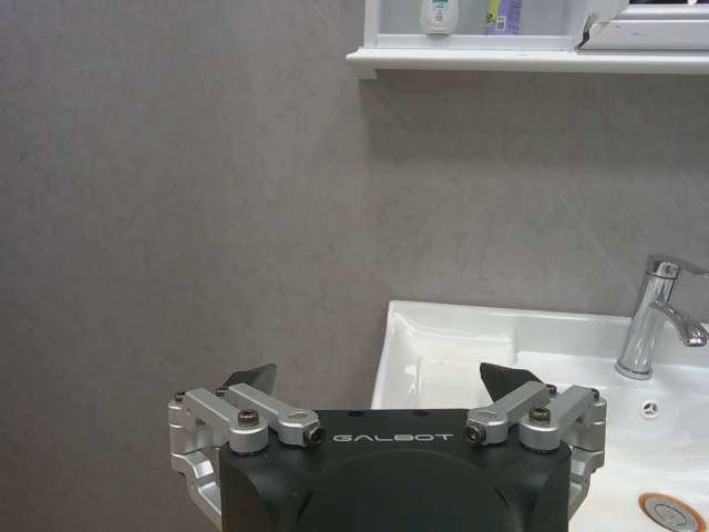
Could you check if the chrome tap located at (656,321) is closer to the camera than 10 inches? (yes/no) No
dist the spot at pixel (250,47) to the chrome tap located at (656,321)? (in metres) 0.744 metres
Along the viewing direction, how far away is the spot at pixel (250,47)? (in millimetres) 682 millimetres
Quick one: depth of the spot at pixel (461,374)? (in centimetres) 67.3 centimetres
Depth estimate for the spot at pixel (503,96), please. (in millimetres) 658 millimetres
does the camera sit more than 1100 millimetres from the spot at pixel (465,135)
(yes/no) No
